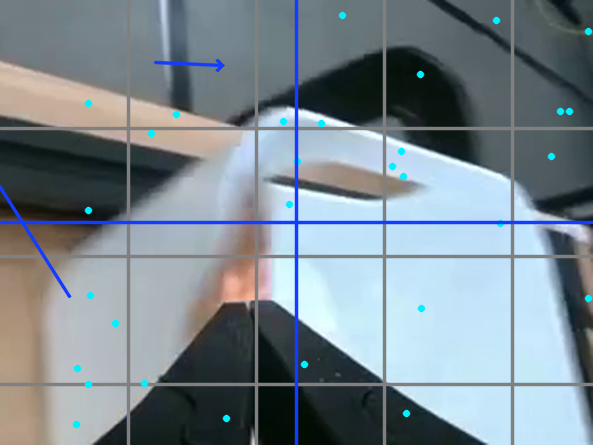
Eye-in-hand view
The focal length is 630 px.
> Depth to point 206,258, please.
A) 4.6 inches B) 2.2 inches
A
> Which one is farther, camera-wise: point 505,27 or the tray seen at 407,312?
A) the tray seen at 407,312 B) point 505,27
B
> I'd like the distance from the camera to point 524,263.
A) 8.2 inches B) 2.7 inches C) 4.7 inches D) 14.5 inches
A
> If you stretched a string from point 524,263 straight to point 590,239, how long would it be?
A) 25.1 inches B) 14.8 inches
B
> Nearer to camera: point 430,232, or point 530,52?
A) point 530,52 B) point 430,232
B
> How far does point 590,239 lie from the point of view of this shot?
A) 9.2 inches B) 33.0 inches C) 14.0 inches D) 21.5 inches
D
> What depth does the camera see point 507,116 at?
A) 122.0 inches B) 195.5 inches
A
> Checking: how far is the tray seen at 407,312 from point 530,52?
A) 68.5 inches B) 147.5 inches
B
